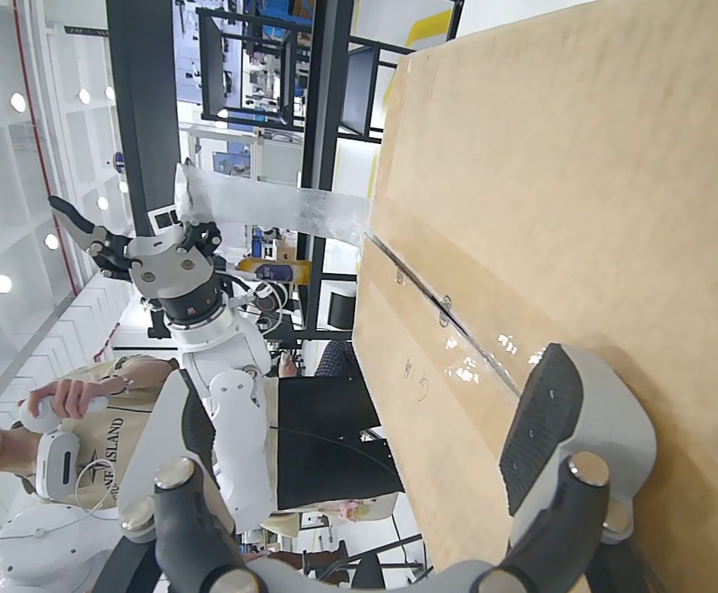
How far does the surface at (127, 429) lie from the point of view of this shot, in m? Tell me briefly. Looking through the camera, the surface at (127, 429) is about 0.858 metres away.
I'd like to know the distance between the box at (630, 161) and the surface at (658, 462). [m] Tell me briefly. The surface at (658, 462) lies at a distance from the box at (630, 161) of about 0.077 metres.
What's the range from the camera to the box at (630, 161), in m? Tell me briefly. From where the picture was taken, the box at (630, 161) is about 0.090 metres away.
i need the depth for the surface at (541, 164)
[m] Tell me briefly. The surface at (541, 164) lies at roughly 0.123 metres from the camera.
How far from the surface at (513, 248) is the surface at (127, 429), in m? Tell me briefly. From the surface at (127, 429) to the surface at (513, 248) it is 0.993 metres.
